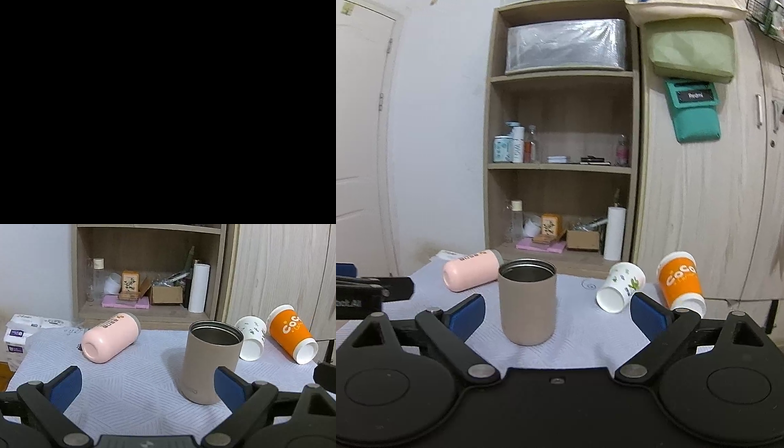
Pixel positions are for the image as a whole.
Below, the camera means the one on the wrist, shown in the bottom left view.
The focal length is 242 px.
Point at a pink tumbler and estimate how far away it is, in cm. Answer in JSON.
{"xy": [109, 341], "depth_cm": 39.5}
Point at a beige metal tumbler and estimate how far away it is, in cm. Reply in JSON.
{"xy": [210, 362], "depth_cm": 29.3}
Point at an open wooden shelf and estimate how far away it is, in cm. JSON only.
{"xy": [149, 224], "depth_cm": 72.0}
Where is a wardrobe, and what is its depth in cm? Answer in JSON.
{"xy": [304, 242], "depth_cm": 66.6}
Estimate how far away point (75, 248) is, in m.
0.736
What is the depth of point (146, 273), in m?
1.050
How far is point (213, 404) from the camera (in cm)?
32.6
